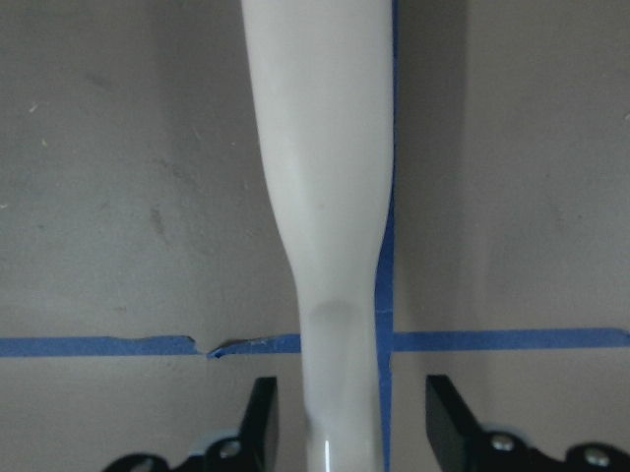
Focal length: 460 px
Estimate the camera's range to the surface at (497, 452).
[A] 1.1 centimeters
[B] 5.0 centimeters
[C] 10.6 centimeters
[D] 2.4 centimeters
[C]
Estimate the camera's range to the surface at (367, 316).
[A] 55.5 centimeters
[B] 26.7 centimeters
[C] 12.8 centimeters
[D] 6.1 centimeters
[C]
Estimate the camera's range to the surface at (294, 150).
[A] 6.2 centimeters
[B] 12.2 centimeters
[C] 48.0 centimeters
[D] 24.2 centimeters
[B]
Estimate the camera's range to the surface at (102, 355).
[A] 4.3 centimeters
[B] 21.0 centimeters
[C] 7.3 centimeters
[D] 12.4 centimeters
[B]
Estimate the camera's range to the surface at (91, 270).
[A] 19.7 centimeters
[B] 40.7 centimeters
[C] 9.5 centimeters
[A]
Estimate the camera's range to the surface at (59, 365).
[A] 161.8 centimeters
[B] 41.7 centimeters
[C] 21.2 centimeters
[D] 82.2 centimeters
[C]
